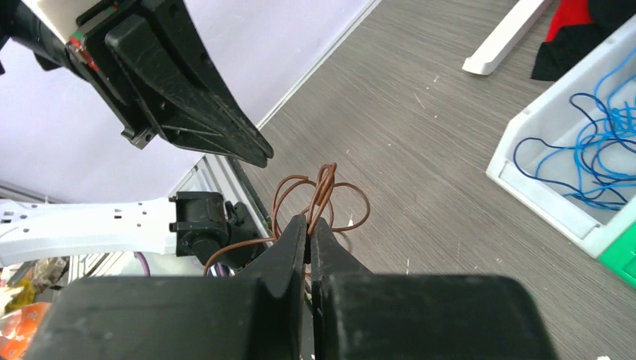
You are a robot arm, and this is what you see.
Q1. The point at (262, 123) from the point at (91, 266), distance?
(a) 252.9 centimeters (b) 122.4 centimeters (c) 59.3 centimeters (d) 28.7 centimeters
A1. (c) 59.3 centimeters

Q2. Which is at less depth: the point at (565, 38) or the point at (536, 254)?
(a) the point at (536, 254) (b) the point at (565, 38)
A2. (a) the point at (536, 254)

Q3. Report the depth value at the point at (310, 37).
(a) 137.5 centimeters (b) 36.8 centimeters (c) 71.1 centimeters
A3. (c) 71.1 centimeters

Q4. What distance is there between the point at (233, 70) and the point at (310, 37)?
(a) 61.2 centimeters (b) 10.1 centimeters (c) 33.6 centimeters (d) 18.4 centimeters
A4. (d) 18.4 centimeters

